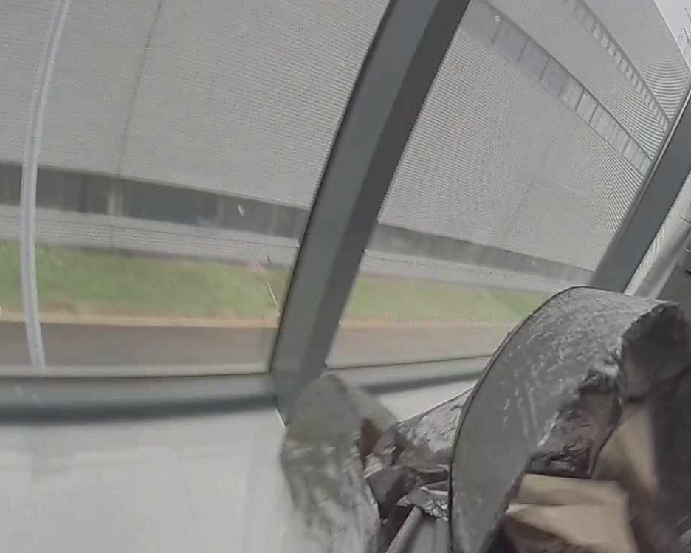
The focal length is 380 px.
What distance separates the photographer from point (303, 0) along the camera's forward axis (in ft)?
2.02

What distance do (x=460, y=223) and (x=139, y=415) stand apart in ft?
3.09

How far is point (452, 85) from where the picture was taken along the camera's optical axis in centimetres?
81.5

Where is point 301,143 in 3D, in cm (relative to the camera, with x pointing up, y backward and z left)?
(26.1, -75.9, 9.3)

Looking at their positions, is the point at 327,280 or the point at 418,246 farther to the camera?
the point at 418,246

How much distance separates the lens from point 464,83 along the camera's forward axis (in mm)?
825

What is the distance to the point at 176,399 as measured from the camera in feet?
2.87

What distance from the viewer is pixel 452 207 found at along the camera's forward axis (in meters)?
1.00

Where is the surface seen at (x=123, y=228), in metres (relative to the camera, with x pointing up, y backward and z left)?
(0.089, -0.695, 0.415)

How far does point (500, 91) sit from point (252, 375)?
38.24 inches

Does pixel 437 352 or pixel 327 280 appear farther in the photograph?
pixel 437 352

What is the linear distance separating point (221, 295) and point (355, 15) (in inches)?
24.77

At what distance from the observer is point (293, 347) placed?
0.85 meters

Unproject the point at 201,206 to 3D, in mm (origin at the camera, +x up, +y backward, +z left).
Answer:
(133, -742, 278)

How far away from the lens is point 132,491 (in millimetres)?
672

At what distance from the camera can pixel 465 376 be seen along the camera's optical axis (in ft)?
4.54

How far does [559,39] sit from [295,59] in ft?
2.40

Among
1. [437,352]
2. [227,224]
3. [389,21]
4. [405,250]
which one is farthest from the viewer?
[437,352]

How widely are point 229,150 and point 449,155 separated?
0.52 m

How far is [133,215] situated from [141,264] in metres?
0.10

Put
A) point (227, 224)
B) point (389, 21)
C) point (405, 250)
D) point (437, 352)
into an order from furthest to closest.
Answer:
1. point (437, 352)
2. point (405, 250)
3. point (227, 224)
4. point (389, 21)

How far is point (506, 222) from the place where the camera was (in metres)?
1.12

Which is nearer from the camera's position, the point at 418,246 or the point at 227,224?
the point at 227,224
